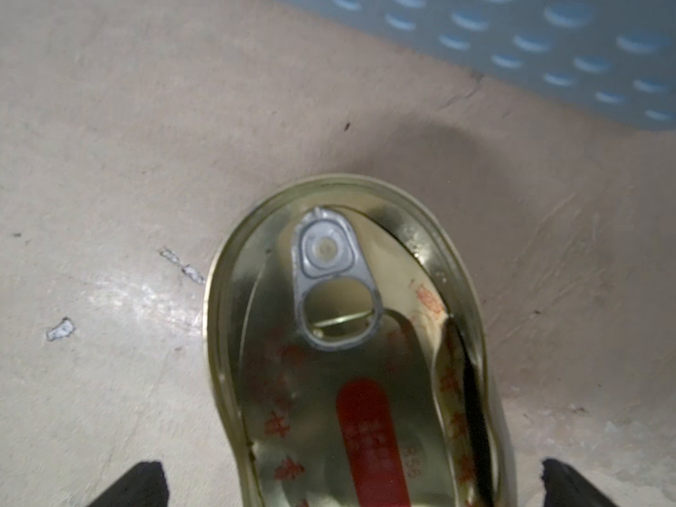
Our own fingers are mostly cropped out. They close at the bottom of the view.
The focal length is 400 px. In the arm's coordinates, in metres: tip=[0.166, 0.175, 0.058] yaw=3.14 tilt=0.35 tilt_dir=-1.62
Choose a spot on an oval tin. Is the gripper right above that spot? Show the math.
Oval tin: at (368, 403)
Going straight down, the gripper lands at: (353, 467)
Offset right in the picture ≈ 0.004 m
Offset up in the picture ≈ 0.016 m
Picture right, in the arm's axes = (cos(yaw), sin(yaw)) = (cos(3.14), sin(3.14)) = (-1.000, 0.002)
Picture up, in the arm's axes = (-sin(yaw), cos(yaw)) = (-0.002, -1.000)
Move = offset right * picture right + offset up * picture up = 0.004 * (-1.000, 0.002) + 0.016 * (-0.002, -1.000) = (-0.004, -0.016) m
Goal = tip + move = (0.166, 0.175) + (-0.004, -0.016) = (0.162, 0.159) m
Distance to move = sqrt((-0.004)^2 + (-0.016)^2) = 0.016 m
Lined up (within 0.02 m)? 0.016 < 0.02, so yes
